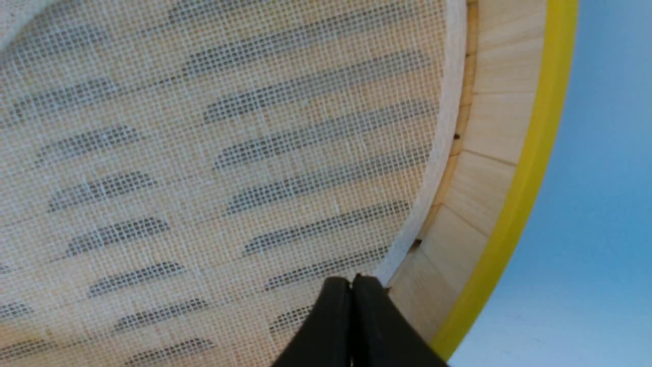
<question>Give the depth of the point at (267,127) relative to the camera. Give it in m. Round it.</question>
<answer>The estimated depth of the point at (267,127) from the camera is 0.14 m.</answer>
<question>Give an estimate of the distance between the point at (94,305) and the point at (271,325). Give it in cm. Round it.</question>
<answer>The point at (271,325) lies at a distance from the point at (94,305) of about 6 cm.</answer>
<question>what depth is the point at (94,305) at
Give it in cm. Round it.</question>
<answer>Looking through the camera, the point at (94,305) is about 15 cm away.</answer>
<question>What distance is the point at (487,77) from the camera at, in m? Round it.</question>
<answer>The camera sees the point at (487,77) at a depth of 0.14 m.</answer>
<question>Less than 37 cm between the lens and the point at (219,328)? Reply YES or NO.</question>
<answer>YES</answer>
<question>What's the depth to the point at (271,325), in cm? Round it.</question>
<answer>The point at (271,325) lies at roughly 16 cm from the camera.</answer>
